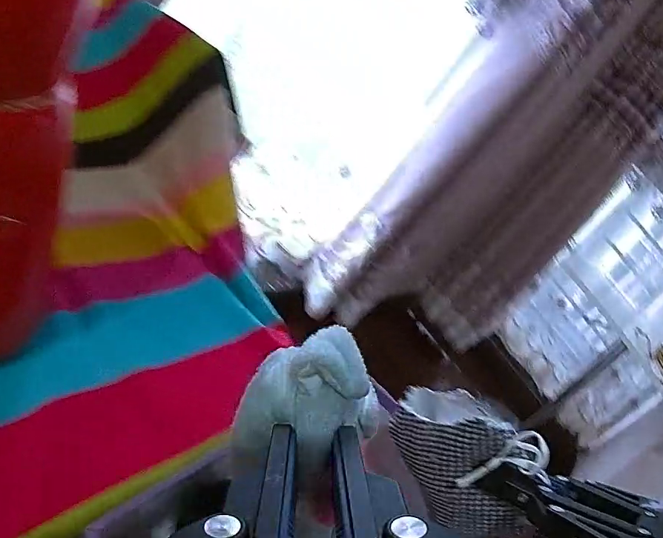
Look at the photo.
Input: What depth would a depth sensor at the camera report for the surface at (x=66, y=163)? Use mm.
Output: It's 211 mm away.
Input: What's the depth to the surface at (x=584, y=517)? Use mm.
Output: Close to 159 mm.
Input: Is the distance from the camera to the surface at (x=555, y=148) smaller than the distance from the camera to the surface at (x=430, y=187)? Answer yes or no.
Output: No
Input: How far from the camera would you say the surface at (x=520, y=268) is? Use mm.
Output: Its depth is about 1596 mm.
